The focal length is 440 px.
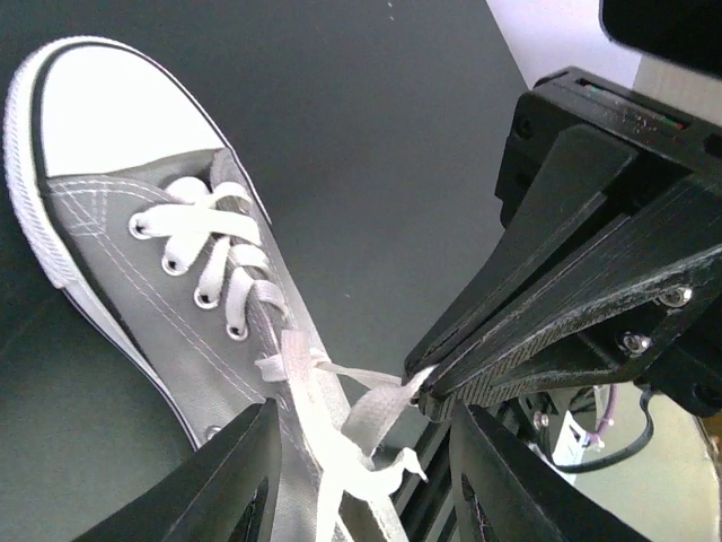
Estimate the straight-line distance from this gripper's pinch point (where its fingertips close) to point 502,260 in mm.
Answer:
49

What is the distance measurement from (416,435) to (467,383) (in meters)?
0.20

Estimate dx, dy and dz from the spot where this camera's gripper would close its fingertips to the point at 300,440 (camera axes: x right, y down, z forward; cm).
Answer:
(-2.2, 2.6, 6.0)

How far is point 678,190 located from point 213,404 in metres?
0.15

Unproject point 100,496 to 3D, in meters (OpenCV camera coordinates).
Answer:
(-0.097, 0.082, 0.162)

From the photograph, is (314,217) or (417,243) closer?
(314,217)

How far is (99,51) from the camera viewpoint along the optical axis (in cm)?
16.1

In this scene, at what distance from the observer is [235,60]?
251 mm

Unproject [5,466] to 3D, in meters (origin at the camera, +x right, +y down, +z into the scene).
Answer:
(-0.120, 0.065, 0.147)

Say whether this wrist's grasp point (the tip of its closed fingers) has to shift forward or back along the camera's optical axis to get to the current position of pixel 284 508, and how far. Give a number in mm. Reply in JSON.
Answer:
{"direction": "forward", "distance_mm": 61}

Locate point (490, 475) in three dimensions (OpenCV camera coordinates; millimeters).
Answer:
(22, 34, 74)

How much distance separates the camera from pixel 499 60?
1.684 ft

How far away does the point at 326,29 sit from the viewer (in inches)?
12.34

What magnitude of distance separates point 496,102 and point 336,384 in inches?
16.08

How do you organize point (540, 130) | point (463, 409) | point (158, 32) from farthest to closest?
point (158, 32) → point (540, 130) → point (463, 409)

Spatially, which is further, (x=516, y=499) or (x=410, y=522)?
(x=410, y=522)

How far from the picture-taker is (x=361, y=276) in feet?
0.92

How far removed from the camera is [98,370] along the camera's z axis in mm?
171

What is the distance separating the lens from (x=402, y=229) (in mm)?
317

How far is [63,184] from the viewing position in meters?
0.15

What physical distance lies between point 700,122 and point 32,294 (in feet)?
0.72

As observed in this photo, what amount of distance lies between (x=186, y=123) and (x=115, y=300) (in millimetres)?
76

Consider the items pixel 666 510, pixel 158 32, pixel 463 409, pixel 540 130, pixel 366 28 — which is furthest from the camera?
pixel 666 510

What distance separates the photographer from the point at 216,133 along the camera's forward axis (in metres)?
0.20

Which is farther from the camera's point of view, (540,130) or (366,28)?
(366,28)

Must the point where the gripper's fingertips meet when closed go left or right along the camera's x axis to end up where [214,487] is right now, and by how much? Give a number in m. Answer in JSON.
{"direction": "left", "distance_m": 0.022}

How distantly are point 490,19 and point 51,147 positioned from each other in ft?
1.73
